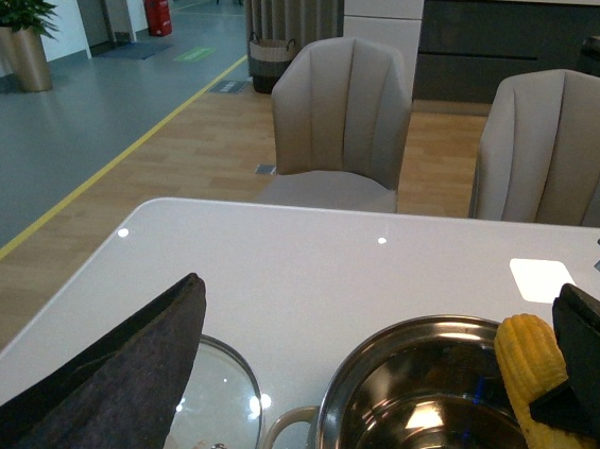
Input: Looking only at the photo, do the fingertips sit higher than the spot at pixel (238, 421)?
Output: Yes.
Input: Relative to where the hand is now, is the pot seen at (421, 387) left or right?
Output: Looks like right.
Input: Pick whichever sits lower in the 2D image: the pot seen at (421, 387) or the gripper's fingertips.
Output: In the 2D image, the pot seen at (421, 387) appears lower than the gripper's fingertips.
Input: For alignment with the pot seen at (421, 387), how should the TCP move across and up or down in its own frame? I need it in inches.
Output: It's 2.6in to the right and 10.4in down.
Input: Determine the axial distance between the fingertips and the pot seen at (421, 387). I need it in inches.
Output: 6.6in or so.
